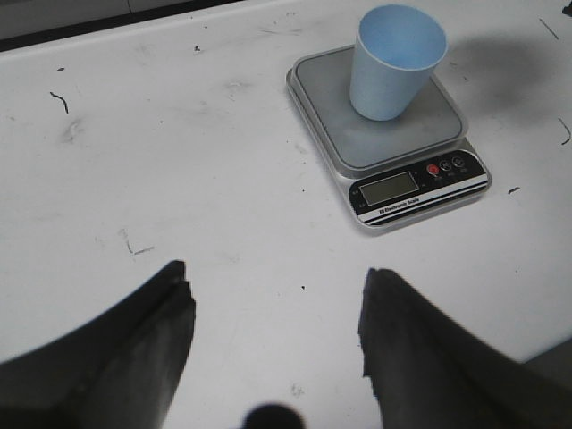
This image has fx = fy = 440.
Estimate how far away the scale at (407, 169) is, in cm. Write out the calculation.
Real span ≈ 14.6 cm
Edges: (326, 160), (450, 98)
Span in pixels = √((450 - 326)² + (160 - 98)²) = 139 px
Depth = focal length · real span / span in pixels = 440 · 14.6 / 139 = 46.2 cm
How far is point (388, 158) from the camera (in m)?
0.411
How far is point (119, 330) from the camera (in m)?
0.082
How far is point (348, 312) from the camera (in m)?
0.374
